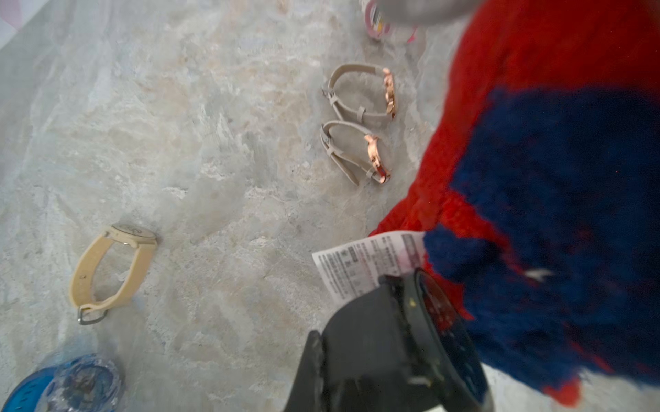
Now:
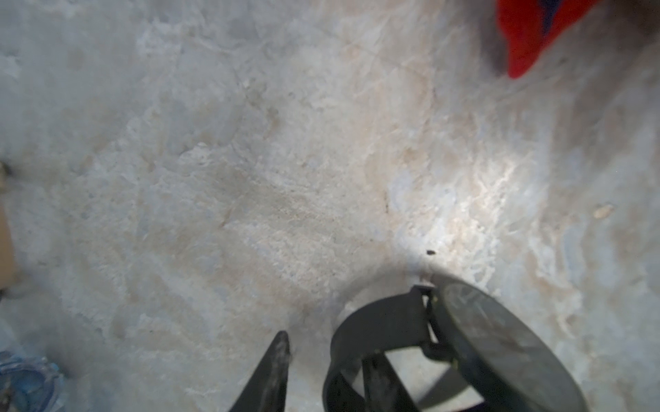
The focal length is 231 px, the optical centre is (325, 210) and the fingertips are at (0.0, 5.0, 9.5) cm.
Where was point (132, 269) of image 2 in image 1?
[203, 300]
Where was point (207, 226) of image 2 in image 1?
[255, 277]
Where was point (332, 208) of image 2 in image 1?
[321, 272]
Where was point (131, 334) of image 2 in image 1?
[185, 347]
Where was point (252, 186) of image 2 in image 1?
[283, 258]
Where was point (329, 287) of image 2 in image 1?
[315, 317]
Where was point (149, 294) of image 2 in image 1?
[208, 317]
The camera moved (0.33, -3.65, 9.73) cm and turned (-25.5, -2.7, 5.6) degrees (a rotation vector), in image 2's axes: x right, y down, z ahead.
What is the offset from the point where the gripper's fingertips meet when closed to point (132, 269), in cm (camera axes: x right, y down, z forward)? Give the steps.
In image 1: (203, 300)
Lens distortion: small
Without the rotation = (203, 300) rotated by (25.5, 2.7, -5.6) degrees = (229, 202)
Disparity in x = 229 - 132 = 97 px
Pixels from centre = 229 - 325 = -96 px
Depth = (focal length * move right - pixels from centre * move ahead) / disparity = (231 * 0.33 - (-96) * 9.73) / 97 = (76.23 - (-934.08)) / 97 = 1010.31 / 97 = 10.4 cm
Right of the camera: about -8.7 cm
Down from the camera: about 2.5 cm
From the fingertips = (right, down, depth) - fingertips = (-8.7, 2.5, 10.4) - (0.0, 5.0, 9.5) = (-8.7, -2.5, 0.9) cm
Between the fingers? no
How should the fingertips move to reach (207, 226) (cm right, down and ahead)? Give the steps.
In image 1: (255, 277)
Lens distortion: small
Without the rotation = (255, 277) rotated by (25.5, 2.7, -5.6) degrees = (270, 178)
Disparity in x = 270 - 207 = 63 px
Pixels from centre = 270 - 325 = -55 px
Depth = (focal length * move right - pixels from centre * move ahead) / disparity = (231 * 0.33 - (-55) * 9.73) / 63 = (76.23 - (-535.15)) / 63 = 611.38 / 63 = 9.7 cm
Right of the camera = (x - centre x) * depth / focal length = (207 - 325) * 9.7 / 231 = -5.0 cm
Down from the camera = (y - centre y) * depth / focal length = (226 - 210) * 9.7 / 231 = 0.7 cm
From the fingertips = (right, down, depth) - fingertips = (-5.0, 0.7, 9.7) - (0.0, 5.0, 9.5) = (-5.0, -4.3, 0.2) cm
Between the fingers? no
